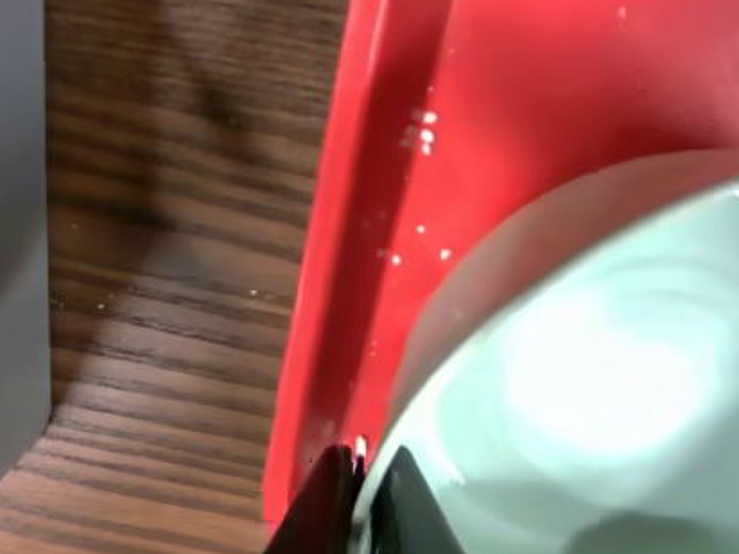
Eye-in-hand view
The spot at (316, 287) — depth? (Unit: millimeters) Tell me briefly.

101 millimeters or so.

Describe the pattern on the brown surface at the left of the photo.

Dark, streaky wood grain

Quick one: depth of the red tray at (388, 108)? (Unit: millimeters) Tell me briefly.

Roughly 95 millimeters.

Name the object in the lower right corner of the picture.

It is a pale, mint-coloured bowl.

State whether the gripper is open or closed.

The gripper looks closed or nearly closed, with its dark fingertips close together at the rim.

